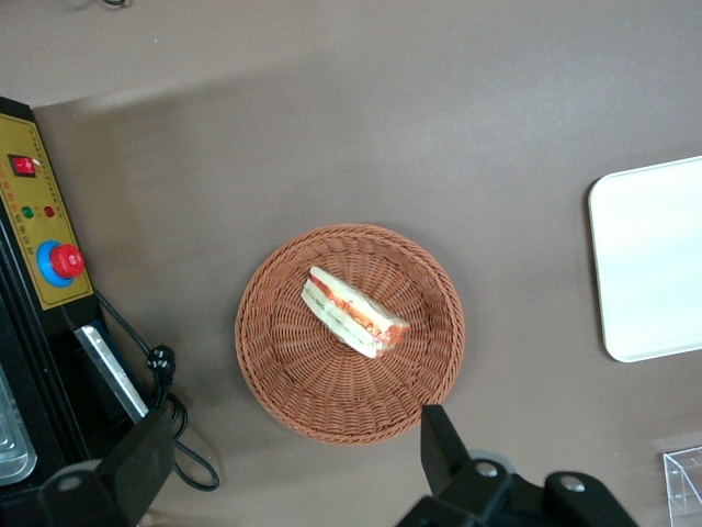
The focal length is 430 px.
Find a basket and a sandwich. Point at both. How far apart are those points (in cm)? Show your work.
Basket: pixel (330, 407), depth ≈ 59.1 cm
Sandwich: pixel (353, 311), depth ≈ 49.6 cm
Offset in the image plane ≈ 14.7 cm
Depth offset = 59.1 - 49.6 = 9.5 cm
Distance = √(offset in the image plane² + depth offset²) = √(14.7² + 9.5²) = 17.5 cm
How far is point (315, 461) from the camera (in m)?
0.627
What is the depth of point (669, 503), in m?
0.633
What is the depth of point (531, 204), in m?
0.573
